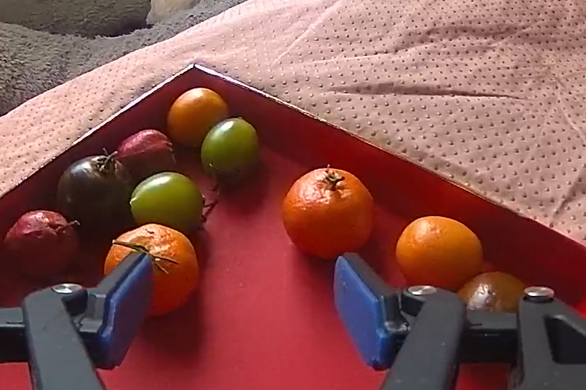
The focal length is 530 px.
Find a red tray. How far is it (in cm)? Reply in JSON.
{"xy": [261, 340], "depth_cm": 20.4}
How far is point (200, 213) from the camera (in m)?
0.236
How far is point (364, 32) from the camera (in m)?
0.345
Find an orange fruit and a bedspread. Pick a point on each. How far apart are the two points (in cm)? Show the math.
Orange fruit: pixel (328, 206), depth ≈ 21.4 cm
Bedspread: pixel (536, 85), depth ≈ 29.6 cm
Offset across the image ≈ 16.2 cm
Depth offset = 29.6 - 21.4 = 8.2 cm
Distance = sqrt(offset across the image^2 + depth offset^2) = sqrt(16.2^2 + 8.2^2) = 18.2 cm
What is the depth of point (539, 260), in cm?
19.8
